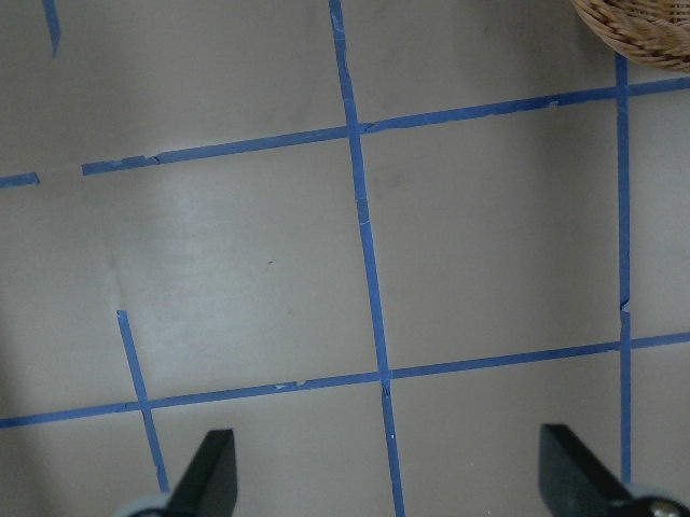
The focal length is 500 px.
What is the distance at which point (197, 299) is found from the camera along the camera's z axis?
479mm

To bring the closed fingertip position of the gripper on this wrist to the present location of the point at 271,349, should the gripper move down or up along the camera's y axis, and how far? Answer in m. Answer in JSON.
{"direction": "down", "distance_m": 0.030}

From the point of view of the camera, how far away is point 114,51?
0.43m

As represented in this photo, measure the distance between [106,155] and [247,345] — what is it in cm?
21.7

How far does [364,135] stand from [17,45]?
30.9cm

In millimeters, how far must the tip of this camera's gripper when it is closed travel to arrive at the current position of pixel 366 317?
322

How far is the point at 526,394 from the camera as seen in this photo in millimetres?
502

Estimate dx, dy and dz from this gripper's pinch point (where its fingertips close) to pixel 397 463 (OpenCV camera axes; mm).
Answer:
(41, 155, 362)

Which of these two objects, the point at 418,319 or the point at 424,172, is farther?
the point at 418,319

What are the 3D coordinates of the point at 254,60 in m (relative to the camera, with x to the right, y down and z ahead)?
(-0.078, -0.171, 0.428)

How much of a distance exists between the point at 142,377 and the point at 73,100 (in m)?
0.27

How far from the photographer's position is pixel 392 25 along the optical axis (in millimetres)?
421

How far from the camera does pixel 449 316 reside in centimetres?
48.2

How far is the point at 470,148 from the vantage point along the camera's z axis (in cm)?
44.4

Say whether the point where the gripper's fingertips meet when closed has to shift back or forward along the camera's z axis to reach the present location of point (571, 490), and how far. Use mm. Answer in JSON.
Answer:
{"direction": "back", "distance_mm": 37}

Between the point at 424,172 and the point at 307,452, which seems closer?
the point at 424,172

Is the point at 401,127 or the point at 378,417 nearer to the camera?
the point at 401,127

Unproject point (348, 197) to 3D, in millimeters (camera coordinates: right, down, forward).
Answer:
(2, -57, 455)

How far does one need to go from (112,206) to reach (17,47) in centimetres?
15.4

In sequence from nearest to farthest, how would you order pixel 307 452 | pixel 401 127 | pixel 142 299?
pixel 401 127, pixel 142 299, pixel 307 452

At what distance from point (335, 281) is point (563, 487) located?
13.93 inches

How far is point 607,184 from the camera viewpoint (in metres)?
0.45

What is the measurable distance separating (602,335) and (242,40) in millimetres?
431

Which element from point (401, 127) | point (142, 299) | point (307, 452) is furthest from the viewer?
point (307, 452)

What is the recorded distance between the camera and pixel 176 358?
493 mm

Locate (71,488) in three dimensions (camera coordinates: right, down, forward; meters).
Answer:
(-0.292, 0.243, 0.530)

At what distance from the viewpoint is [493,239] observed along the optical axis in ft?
1.52
